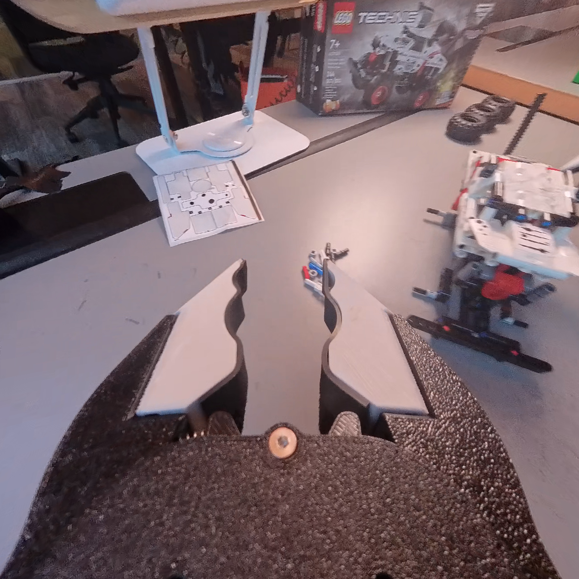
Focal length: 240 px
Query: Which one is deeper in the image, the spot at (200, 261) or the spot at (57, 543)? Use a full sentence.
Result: Out of the spot at (57, 543) and the spot at (200, 261), the one further from the camera is the spot at (200, 261).
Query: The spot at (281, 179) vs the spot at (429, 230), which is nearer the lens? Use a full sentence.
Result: Looking at the spot at (281, 179) and the spot at (429, 230), what sits nearer the lens is the spot at (429, 230).
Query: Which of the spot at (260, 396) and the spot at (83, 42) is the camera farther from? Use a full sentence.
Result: Comparing the spot at (260, 396) with the spot at (83, 42), the object at greater depth is the spot at (83, 42).
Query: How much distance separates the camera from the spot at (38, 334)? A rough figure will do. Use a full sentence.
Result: From the viewpoint of this photo, the spot at (38, 334) is 20 centimeters away.
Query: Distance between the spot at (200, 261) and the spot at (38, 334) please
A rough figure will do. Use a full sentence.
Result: Between the spot at (200, 261) and the spot at (38, 334), the distance is 14 centimeters.
